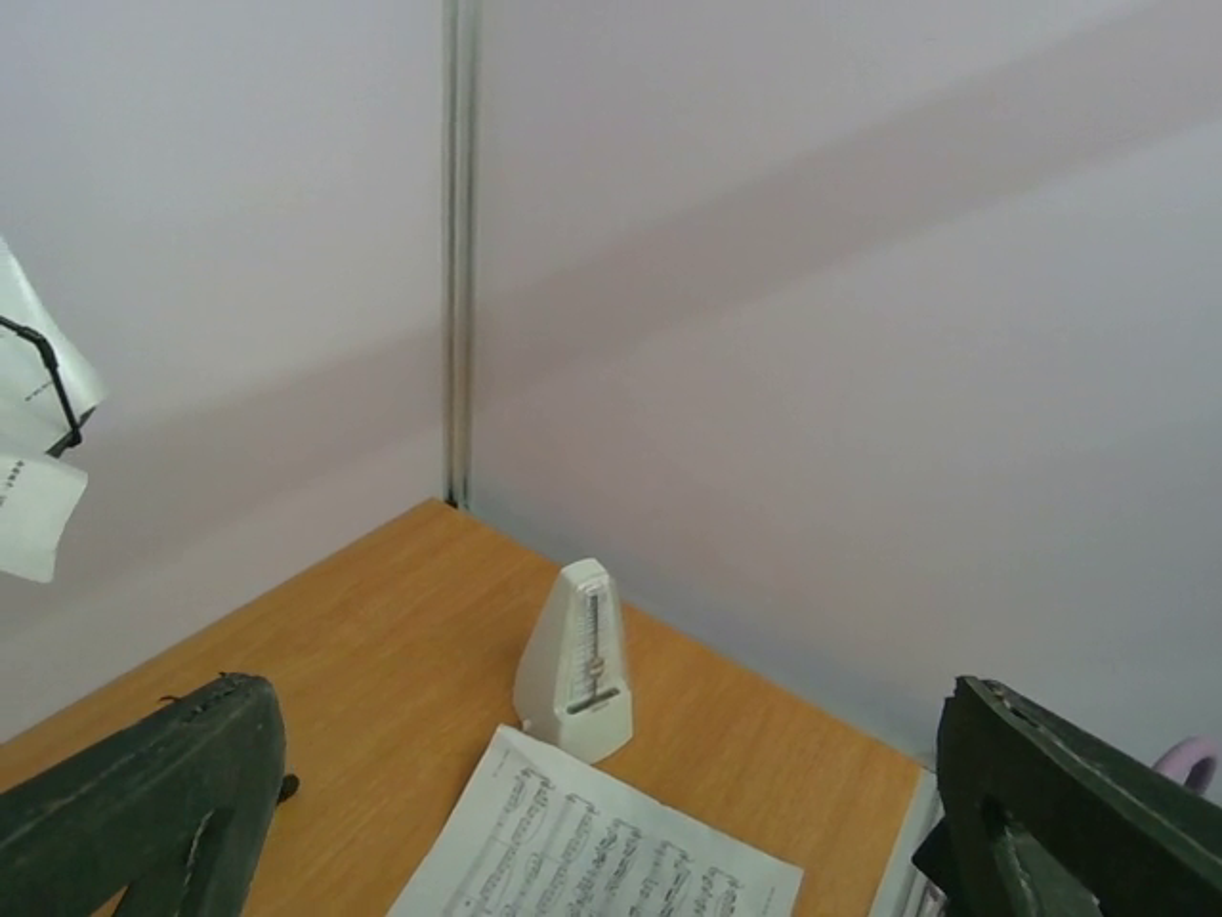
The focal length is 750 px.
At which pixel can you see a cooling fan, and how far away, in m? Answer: The camera can't see the cooling fan from here.
Where in the image can you see a ruler? Answer: I can't spot any ruler.
